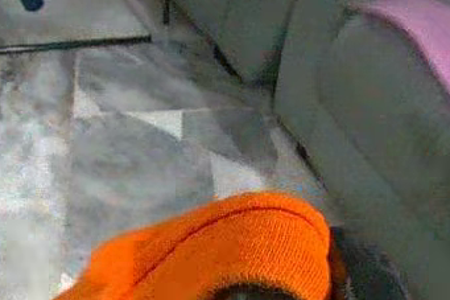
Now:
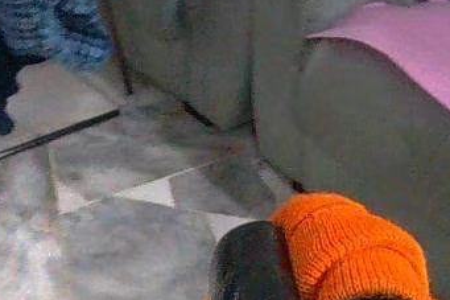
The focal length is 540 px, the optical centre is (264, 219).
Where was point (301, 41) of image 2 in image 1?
[340, 9]
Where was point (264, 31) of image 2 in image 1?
out of view
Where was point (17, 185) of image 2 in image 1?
[39, 80]
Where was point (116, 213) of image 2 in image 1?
[125, 130]
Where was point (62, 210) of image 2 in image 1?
[76, 114]
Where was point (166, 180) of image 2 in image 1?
[180, 113]
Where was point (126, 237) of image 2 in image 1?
[129, 153]
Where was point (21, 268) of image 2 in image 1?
[25, 155]
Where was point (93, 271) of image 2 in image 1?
[91, 175]
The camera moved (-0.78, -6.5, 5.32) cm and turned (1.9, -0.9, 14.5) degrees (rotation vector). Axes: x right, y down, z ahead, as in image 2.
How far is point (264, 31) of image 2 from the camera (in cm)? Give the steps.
Same point in image 1: out of view, so can't triangulate
Estimated depth ≈ 103.6 cm
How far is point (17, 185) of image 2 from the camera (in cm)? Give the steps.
Same point in image 1: (39, 80)
Lens distortion: small
Without the rotation = (39, 80) rotated by (-1.9, 0.9, -14.5) degrees = (25, 158)
Shift in y = 158 − 185 = -27 px
Pixels from centre = 158 − 219 = -61 px
Depth = (focal length × move down − pixels from centre × move ahead) / shift = (540 × (-6.5) − (-61) × 5.32) / (-27) = (-3510 − (-324.52)) / (-27) = -3185.48 / (-27) = 118.0 cm
